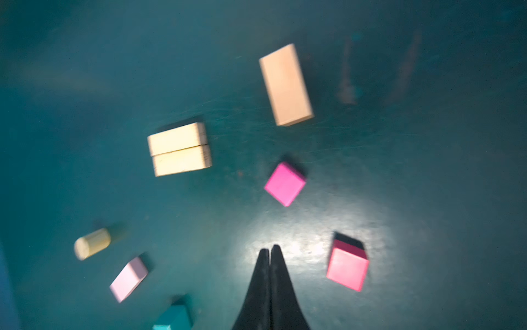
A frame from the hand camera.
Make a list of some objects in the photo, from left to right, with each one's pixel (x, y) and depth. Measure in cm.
- wooden cylinder: [86, 246]; 27.4 cm
- light pink block: [135, 271]; 26.9 cm
- wooden rectangular block: [194, 134]; 21.5 cm
- wooden rectangular block: [199, 157]; 21.5 cm
- wooden rectangular block: [283, 79]; 16.3 cm
- light pink block: [285, 183]; 18.4 cm
- pinkish red cube: [348, 267]; 17.0 cm

